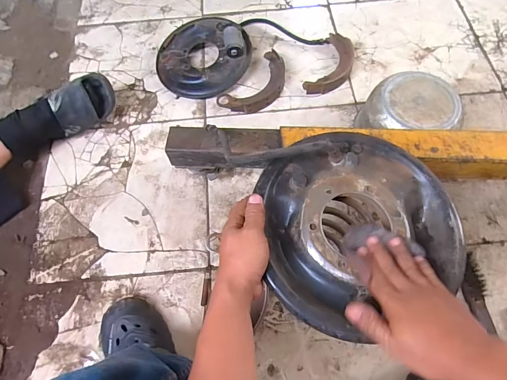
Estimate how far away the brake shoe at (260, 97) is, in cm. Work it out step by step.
Opposite edges: (220, 107), (278, 54)
Physical size parallel to the image plane ≈ 21.8 cm
Size in the image = √((278 − 220)² + (107 − 54)²) = 79 px
Focal length ≈ 340 px
Depth = focal length × physical size / size in the image = 340 × 21.8 / 79 = 93.8 cm
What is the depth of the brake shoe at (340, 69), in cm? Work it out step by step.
Opposite edges: (342, 35), (310, 94)
Physical size parallel to the image plane ≈ 19.0 cm
Size in the image = √((342 − 310)² + (94 − 35)²) = 67 px
Depth = focal length × physical size / size in the image = 340 × 19.0 / 67 = 96.4 cm
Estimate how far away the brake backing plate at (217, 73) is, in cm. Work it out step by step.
Opposite edges: (156, 58), (251, 58)
Physical size parallel to the image plane ≈ 26.8 cm
Size in the image = 251 − 156 = 95 px
Depth = focal length × physical size / size in the image = 340 × 26.8 / 95 = 95.9 cm
